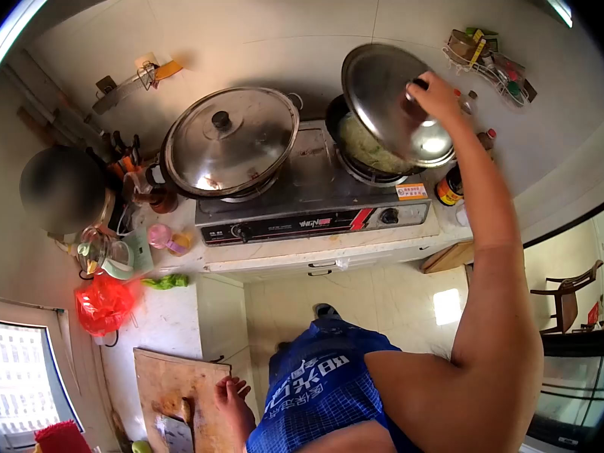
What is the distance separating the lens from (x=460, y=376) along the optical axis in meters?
0.166

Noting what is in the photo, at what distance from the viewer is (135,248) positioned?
71.4 cm

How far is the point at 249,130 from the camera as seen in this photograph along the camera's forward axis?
0.520m

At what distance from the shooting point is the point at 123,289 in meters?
0.640

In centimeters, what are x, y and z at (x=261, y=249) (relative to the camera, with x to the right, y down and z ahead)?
(-12.5, 7.1, 72.0)

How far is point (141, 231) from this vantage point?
72.7 centimetres

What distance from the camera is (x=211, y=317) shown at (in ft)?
2.887

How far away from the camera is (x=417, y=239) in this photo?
0.717 m

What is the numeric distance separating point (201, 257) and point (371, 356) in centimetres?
62.3

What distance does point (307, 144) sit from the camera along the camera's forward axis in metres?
0.713

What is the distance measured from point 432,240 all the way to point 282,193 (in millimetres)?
536

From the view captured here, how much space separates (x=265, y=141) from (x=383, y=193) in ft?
1.163

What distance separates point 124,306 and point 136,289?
3.53 inches

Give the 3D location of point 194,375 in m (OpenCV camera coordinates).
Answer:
(-0.342, 0.476, 0.579)

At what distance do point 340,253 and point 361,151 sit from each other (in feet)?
1.023

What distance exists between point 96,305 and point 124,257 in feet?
0.689

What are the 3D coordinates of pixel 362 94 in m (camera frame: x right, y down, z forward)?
(0.122, -0.263, 0.401)

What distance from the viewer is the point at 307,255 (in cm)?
71.5
